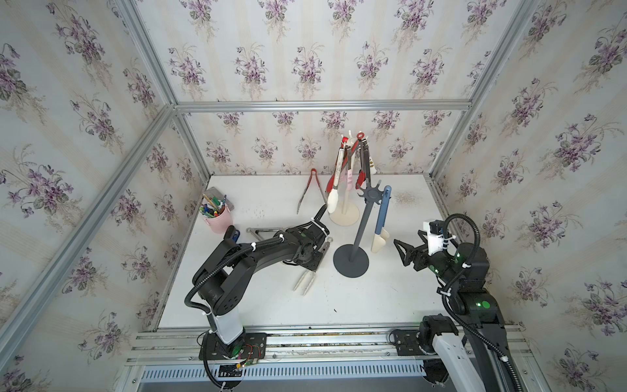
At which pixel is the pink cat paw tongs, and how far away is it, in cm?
(348, 163), 77.4 cm
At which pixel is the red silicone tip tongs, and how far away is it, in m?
(361, 176), 0.890 m
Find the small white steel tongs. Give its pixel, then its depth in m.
(372, 171), 0.874 m
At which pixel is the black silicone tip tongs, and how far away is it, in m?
(364, 150), 0.772 m
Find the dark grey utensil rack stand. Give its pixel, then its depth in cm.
(351, 261), 92.7 cm
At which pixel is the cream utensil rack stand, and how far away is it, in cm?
(348, 213), 107.4 cm
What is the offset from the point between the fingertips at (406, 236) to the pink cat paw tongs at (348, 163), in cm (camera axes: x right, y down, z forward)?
-17.1, -23.0, 4.2
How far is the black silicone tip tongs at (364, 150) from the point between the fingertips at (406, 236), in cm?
30.0
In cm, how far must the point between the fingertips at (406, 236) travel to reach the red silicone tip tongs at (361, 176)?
27.4
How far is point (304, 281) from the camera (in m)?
0.876
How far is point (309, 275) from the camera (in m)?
0.896
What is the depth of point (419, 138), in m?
1.136
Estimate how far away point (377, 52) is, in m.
0.861
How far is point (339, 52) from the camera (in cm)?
86.2
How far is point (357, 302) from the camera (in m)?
0.847
